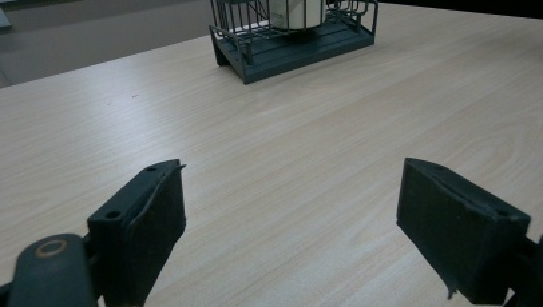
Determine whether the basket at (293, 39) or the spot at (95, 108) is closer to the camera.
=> spot at (95, 108)
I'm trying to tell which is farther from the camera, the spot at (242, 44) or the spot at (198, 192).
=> spot at (242, 44)
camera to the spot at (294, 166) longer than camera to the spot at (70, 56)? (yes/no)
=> no
